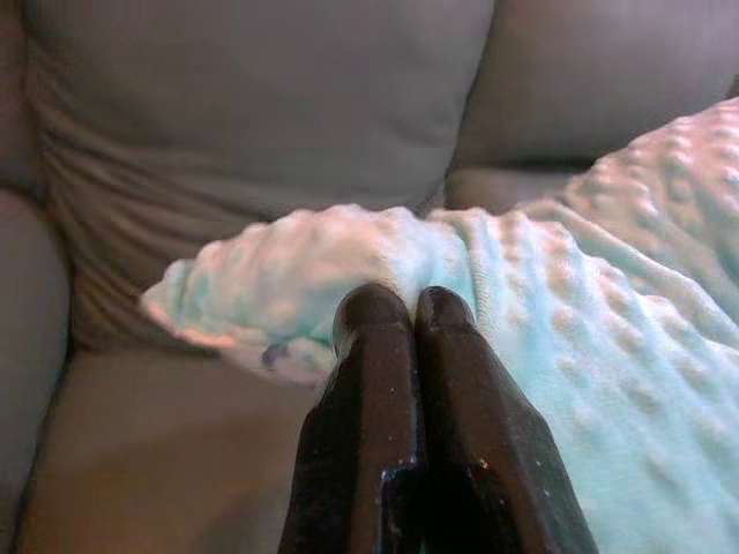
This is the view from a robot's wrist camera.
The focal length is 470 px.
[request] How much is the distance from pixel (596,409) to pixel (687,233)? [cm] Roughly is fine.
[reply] In the real scene, pixel (596,409) and pixel (687,233) are separated by 10 cm, point to point.
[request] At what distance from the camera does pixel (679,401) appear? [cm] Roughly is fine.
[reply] Relative to the camera, pixel (679,401) sits at a depth of 11 cm.
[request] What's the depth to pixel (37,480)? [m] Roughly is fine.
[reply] In camera coordinates, pixel (37,480) has a depth of 0.44 m.
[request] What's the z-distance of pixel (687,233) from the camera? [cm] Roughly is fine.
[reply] The z-distance from the camera to pixel (687,233) is 16 cm.
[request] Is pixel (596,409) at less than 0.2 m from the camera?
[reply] yes
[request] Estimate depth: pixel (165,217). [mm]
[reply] Pixel (165,217) appears at a camera distance of 518 mm.
